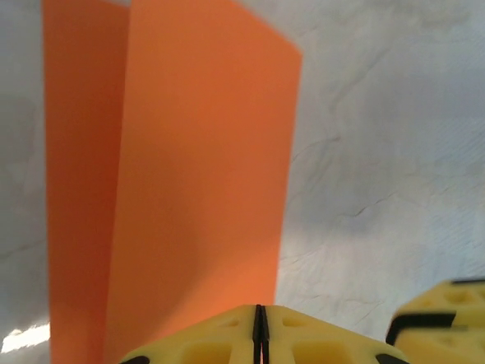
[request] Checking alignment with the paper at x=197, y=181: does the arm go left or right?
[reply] Left.
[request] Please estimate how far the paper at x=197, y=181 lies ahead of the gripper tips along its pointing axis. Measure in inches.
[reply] 1.9 in.
